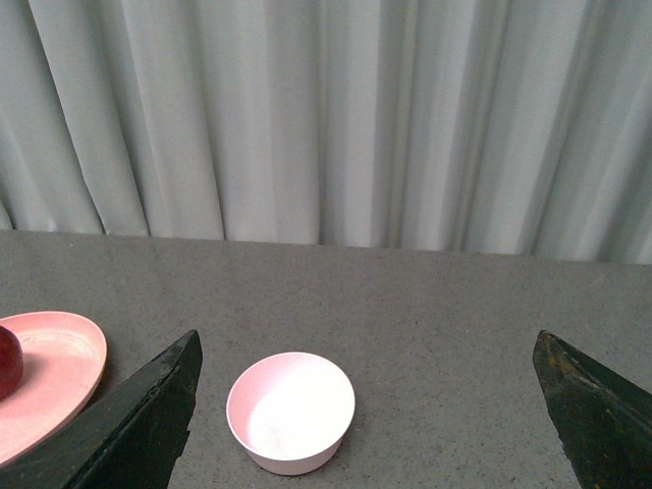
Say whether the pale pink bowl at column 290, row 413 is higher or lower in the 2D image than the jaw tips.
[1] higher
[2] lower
[2] lower

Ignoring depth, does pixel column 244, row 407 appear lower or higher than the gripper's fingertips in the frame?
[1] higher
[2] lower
[2] lower

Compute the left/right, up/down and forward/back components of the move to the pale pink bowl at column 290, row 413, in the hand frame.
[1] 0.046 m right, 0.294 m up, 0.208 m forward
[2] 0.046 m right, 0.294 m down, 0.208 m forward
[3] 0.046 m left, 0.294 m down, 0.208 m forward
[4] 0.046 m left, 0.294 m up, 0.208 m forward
[3] 0.046 m left, 0.294 m down, 0.208 m forward

